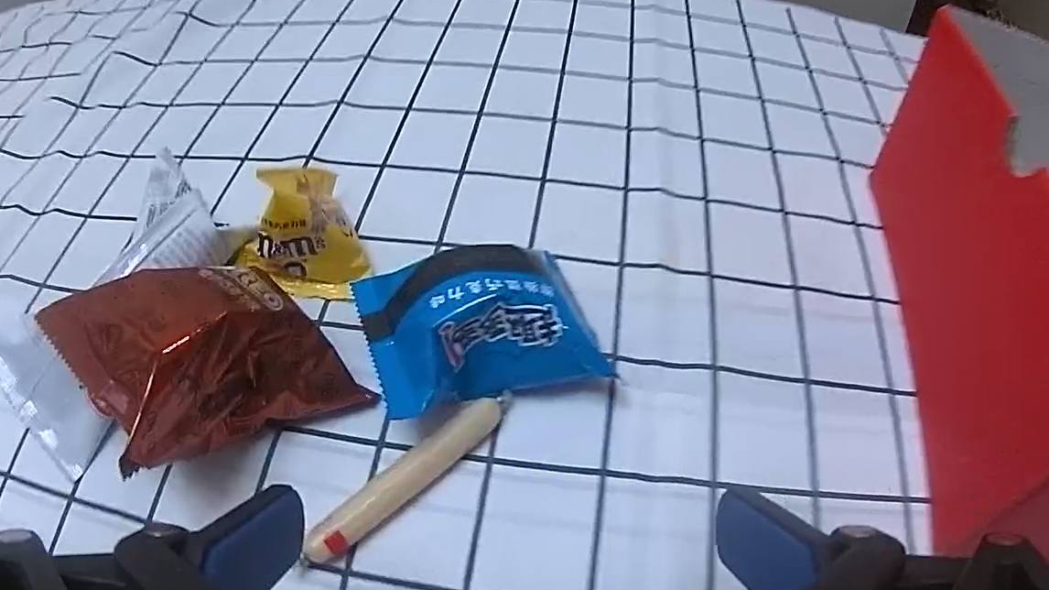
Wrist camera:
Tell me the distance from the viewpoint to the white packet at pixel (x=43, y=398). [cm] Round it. 21
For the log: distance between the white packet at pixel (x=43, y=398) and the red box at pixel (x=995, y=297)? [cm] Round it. 34
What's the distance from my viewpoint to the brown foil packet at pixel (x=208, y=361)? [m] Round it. 0.19
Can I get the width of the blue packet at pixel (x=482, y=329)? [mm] 71
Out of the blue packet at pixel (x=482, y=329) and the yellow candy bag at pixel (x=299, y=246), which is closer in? blue packet
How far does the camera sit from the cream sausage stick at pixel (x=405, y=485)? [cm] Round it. 21
